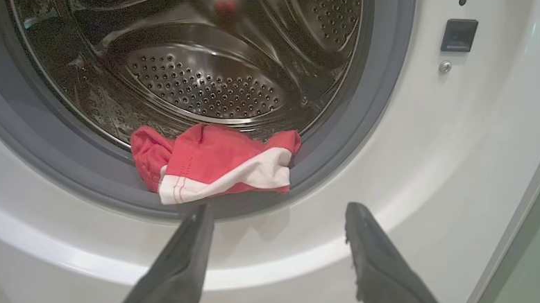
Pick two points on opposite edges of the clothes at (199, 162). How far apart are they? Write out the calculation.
Physical span ≈ 13.9 cm
Opposite edges: (137, 165), (291, 160)
Span in the image = √((291 - 137)² + (165 - 160)²) = 154 px
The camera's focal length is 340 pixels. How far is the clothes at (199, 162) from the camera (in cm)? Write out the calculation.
Distance from the camera = focal length × physical span / span in the image = 340 × 13.9 / 154 = 30.7 cm
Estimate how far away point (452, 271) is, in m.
0.366
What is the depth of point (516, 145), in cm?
27.6
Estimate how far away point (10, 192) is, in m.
0.293
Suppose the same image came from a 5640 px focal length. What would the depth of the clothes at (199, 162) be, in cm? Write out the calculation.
Distance from the camera = focal length × physical span / span in the image = 5640 × 13.9 / 154 = 509.1 cm
